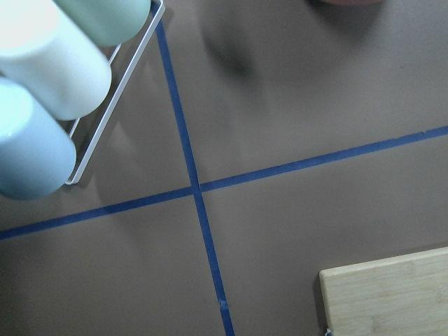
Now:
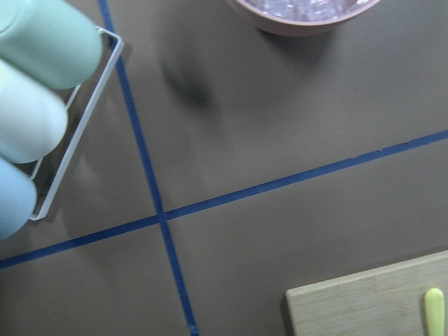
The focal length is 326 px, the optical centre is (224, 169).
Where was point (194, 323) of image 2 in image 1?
[224, 298]
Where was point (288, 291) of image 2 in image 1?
[322, 271]
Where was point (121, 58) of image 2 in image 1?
[161, 23]
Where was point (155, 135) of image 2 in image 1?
[193, 104]
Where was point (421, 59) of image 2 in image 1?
out of view
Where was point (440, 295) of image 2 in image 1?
out of view
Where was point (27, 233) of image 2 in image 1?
[60, 197]
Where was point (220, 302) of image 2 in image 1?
[251, 278]
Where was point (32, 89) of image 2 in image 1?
[81, 41]
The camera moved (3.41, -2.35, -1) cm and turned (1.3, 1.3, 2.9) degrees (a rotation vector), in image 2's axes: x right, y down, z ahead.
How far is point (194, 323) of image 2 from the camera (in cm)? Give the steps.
In image 1: (224, 298)
Lens distortion: small
Corrected for the turn = (224, 298) rotated by (-1.3, -1.3, -2.9) degrees = (223, 307)
Disparity in x = 223 - 194 = 29 px
Pixels from centre = 223 - 224 = -1 px
Depth = (focal length × move right - pixels from centre × move ahead) / disparity = (326 × 3.41 - (-1) × (-1)) / 29 = (1111.66 - 1) / 29 = 1110.66 / 29 = 38.3 cm
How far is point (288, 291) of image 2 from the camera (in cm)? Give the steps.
In image 1: (322, 271)
Lens distortion: small
Corrected for the turn = (322, 271) rotated by (-1.3, -1.3, -2.9) degrees = (320, 274)
Disparity in x = 320 - 288 = 32 px
Pixels from centre = 320 - 224 = 96 px
Depth = (focal length × move right - pixels from centre × move ahead) / disparity = (326 × 3.41 - 96 × (-1)) / 32 = (1111.66 - (-96)) / 32 = 1207.66 / 32 = 37.7 cm
